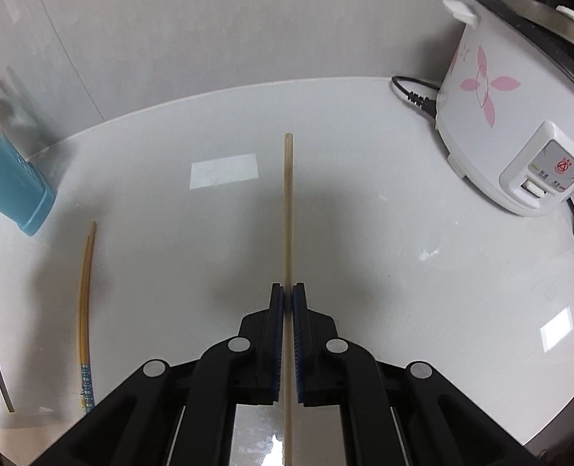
Camera distance of the spot at pixel column 272, row 26?
1) 263 mm
2) 120 mm
3) 577 mm
Answer: 1
What distance is there between the spot at pixel column 72, row 220 and the spot at pixel column 309, row 190?
1) 622 mm
2) 302 mm
Answer: 2
what's the real distance the spot at pixel column 242, row 182 to the spot at pixel column 278, row 143
1) 100 mm
2) 151 mm
3) 67 mm
4) 228 mm
Answer: 3
